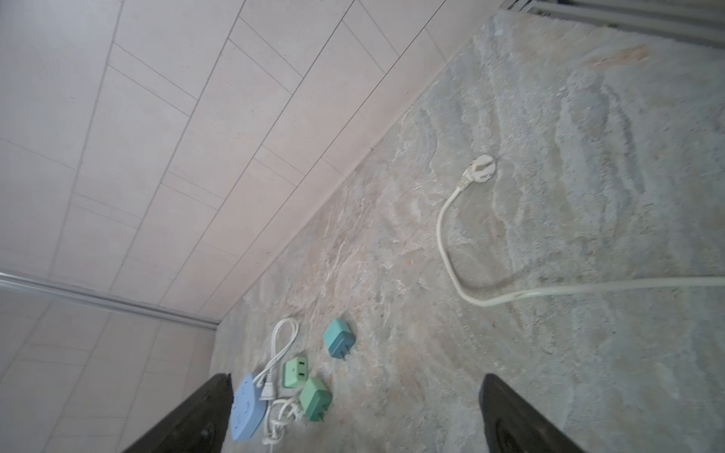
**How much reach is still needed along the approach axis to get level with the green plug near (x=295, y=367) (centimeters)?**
Approximately 25.4 cm

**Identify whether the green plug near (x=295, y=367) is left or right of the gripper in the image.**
Left

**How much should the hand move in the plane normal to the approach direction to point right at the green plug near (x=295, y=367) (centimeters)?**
9.2 cm to the left / 30.3 cm down

